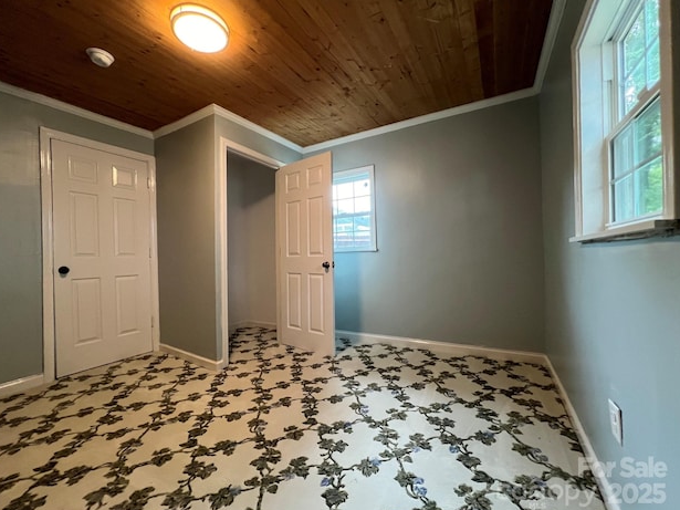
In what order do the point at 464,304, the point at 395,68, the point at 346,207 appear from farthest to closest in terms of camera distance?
the point at 346,207 → the point at 464,304 → the point at 395,68

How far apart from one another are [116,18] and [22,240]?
1.93 metres

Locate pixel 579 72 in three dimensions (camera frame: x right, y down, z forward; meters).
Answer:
(1.13, -0.86, 1.33)

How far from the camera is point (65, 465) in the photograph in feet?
4.45

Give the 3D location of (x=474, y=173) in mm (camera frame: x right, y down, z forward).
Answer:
(1317, -800, 2731)

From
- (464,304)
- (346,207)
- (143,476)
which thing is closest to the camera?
(143,476)

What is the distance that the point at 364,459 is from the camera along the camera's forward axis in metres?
1.35

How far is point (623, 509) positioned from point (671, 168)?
1.14 meters

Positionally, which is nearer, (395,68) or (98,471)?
(98,471)

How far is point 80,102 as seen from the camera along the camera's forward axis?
8.16 feet

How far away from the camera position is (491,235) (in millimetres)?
2662

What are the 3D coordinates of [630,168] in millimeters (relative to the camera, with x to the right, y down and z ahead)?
(1143, -339, 1103)

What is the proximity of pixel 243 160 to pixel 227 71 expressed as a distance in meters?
2.28

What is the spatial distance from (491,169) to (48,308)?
4.17 m

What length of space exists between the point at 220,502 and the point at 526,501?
48.3 inches

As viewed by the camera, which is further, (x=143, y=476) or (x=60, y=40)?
(x=60, y=40)

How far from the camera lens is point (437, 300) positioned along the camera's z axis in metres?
2.89

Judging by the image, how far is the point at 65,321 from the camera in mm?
2488

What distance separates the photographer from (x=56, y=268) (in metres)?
2.45

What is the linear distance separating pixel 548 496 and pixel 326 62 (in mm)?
2739

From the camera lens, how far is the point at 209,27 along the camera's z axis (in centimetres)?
164

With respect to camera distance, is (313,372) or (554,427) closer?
(554,427)

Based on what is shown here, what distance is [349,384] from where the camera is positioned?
2165 millimetres
